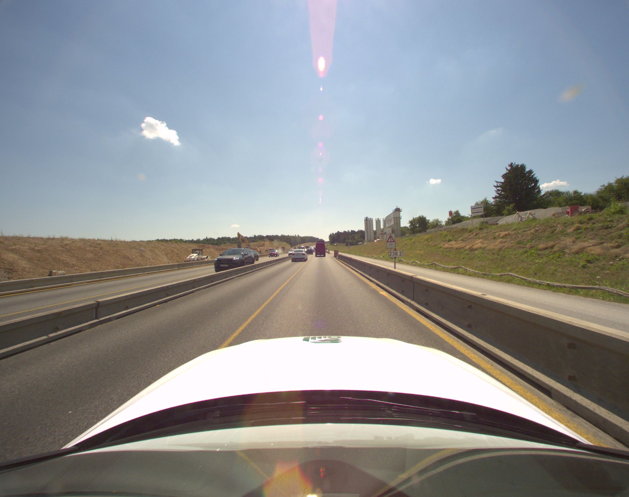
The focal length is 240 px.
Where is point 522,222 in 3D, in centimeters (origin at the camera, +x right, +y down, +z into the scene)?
(1756, -206, 2032)

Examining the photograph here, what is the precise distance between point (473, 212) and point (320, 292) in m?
28.4

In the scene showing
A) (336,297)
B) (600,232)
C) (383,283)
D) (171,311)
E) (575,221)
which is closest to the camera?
(171,311)

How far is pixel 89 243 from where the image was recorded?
43309 millimetres

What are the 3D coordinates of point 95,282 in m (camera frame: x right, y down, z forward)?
(-11.43, 1.80, 12.01)

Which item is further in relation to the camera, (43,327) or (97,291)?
(97,291)

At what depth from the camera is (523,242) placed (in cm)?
1697

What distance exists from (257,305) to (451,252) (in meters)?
22.7

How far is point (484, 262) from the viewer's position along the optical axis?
17.1 metres

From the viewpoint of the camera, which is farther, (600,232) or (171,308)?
(600,232)

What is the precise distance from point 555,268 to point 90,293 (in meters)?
20.8

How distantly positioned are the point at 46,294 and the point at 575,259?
2310cm

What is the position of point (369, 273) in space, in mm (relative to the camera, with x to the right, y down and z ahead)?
(2399, 1232, 11202)

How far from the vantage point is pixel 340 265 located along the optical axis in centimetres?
2105

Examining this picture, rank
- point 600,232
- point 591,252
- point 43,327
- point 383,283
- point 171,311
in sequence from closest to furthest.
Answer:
point 43,327, point 171,311, point 383,283, point 591,252, point 600,232

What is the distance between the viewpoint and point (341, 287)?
29.4 feet

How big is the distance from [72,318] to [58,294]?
6.76 metres

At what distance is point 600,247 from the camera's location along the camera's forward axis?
11.8 meters

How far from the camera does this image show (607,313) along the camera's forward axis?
5282mm

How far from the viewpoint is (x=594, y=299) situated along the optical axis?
6.93 meters

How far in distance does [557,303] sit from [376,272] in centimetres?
549

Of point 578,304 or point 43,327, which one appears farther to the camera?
point 578,304

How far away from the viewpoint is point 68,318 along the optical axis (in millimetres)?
4347
